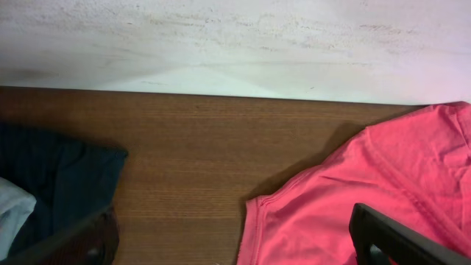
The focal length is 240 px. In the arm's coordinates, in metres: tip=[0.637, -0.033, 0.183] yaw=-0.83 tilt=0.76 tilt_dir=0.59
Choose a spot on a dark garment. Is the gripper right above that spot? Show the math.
Dark garment: at (64, 169)
Going straight down, the gripper lands at: (211, 209)
Gap right in the picture: about -0.139 m
Gap up in the picture: about 0.033 m
Picture right, in the arm's axes = (cos(yaw), sin(yaw)) = (cos(-0.83), sin(-0.83)) = (0.675, -0.738)
Picture up, in the arm's axes = (-sin(yaw), cos(yaw)) = (0.738, 0.675)
Move = gap right * picture right + gap up * picture up = -0.139 * (0.675, -0.738) + 0.033 * (0.738, 0.675) = (-0.069, 0.125) m
New position = tip + move = (0.637, -0.033) + (-0.069, 0.125) = (0.568, 0.092) m
Distance to move = sqrt((-0.069)^2 + 0.125^2) = 0.143 m
Lined up (within 0.02 m)? 0.143 >= 0.02, so no
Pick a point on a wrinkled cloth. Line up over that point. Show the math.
Wrinkled cloth: at (398, 170)
Going straight down, the gripper lands at: (211, 209)
Gap right in the picture: about 0.245 m
Gap up in the picture: about 0.050 m
Picture right, in the arm's axes = (cos(yaw), sin(yaw)) = (cos(-0.83), sin(-0.83)) = (0.675, -0.738)
Picture up, in the arm's axes = (-sin(yaw), cos(yaw)) = (0.738, 0.675)
Move = gap right * picture right + gap up * picture up = 0.245 * (0.675, -0.738) + 0.050 * (0.738, 0.675) = (0.202, -0.147) m
New position = tip + move = (0.637, -0.033) + (0.202, -0.147) = (0.839, -0.180) m
Distance to move = sqrt(0.202^2 + (-0.147)^2) = 0.250 m
Lined up already (within 0.02 m)? 0.250 >= 0.02, so no
